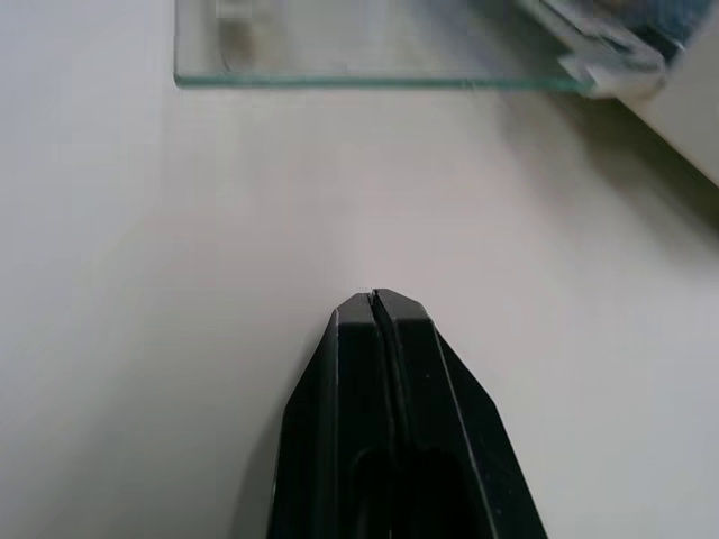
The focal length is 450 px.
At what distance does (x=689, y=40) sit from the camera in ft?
0.36

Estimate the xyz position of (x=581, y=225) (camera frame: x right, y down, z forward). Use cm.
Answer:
(6.4, -1.2, 12.5)

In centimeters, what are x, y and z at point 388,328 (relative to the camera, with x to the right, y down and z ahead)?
(0.6, 1.0, 7.4)

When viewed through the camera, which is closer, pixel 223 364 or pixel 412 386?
pixel 412 386

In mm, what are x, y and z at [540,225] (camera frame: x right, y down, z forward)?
(52, -12, 123)

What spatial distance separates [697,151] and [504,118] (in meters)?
0.06

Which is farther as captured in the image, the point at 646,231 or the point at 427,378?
the point at 646,231

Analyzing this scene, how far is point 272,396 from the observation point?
8.7 cm

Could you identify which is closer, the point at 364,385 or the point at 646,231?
the point at 364,385

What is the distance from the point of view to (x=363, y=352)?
69 millimetres

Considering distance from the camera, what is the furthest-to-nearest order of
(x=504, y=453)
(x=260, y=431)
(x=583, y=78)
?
(x=583, y=78) > (x=260, y=431) > (x=504, y=453)

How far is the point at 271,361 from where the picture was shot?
0.09 meters

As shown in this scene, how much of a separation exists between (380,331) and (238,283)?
4.1 centimetres

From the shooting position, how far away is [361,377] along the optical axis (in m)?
0.07

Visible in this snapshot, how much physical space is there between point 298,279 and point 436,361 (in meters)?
0.04

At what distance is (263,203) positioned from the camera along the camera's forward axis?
4.60 inches

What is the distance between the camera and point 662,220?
129mm

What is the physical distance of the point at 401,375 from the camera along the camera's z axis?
6.6 cm

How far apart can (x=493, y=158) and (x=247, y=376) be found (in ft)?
0.32

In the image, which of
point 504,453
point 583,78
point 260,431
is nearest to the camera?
point 504,453

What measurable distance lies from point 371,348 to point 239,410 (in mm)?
32

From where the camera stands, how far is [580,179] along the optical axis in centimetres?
13.5

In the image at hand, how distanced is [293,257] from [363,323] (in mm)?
38
